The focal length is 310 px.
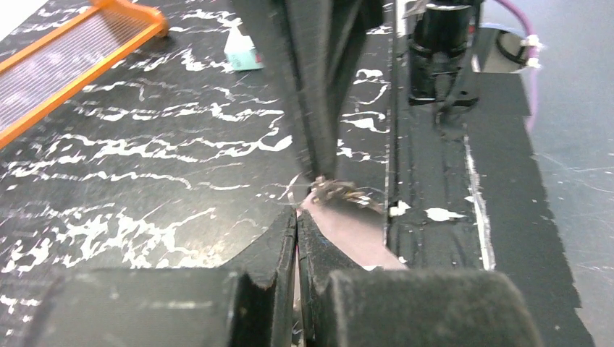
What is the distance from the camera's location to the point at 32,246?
30.0 cm

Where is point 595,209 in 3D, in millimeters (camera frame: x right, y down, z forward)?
(230, 26, 241)

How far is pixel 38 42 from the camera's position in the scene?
0.501 metres

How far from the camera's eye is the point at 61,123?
1.327ft

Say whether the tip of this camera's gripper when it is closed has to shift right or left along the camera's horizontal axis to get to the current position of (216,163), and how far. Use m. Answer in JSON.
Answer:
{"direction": "left", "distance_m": 0.086}

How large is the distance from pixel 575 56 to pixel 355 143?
0.870ft

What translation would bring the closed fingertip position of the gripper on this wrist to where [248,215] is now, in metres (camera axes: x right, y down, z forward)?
(-0.045, 0.017, 0.135)

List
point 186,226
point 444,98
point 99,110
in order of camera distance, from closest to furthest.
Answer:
1. point 186,226
2. point 444,98
3. point 99,110

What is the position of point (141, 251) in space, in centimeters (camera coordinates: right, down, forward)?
(-14.4, 6.7, 28.0)

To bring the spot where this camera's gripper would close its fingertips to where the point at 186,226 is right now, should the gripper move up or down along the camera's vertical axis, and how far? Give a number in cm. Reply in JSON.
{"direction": "down", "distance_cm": 2.8}

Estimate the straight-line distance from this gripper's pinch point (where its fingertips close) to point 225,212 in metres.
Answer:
0.157

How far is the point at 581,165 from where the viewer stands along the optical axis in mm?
264

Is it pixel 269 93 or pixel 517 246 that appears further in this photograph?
pixel 269 93

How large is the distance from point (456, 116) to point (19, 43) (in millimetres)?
726

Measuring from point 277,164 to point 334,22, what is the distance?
19.7 centimetres

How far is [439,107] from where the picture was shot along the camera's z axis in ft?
1.051

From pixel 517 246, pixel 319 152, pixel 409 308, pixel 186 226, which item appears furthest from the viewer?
pixel 186 226

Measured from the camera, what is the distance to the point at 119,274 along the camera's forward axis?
33 millimetres

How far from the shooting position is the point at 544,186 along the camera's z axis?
25.8 cm

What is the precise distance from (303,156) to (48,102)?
42.6cm

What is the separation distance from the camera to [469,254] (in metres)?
0.238

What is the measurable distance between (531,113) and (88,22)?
0.668 meters

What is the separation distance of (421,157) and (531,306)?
0.143 m

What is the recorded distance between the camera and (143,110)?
1.297ft

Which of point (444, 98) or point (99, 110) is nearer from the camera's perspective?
point (444, 98)

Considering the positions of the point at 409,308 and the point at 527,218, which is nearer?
the point at 409,308

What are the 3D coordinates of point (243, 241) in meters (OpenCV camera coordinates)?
(-0.050, 0.056, 0.271)
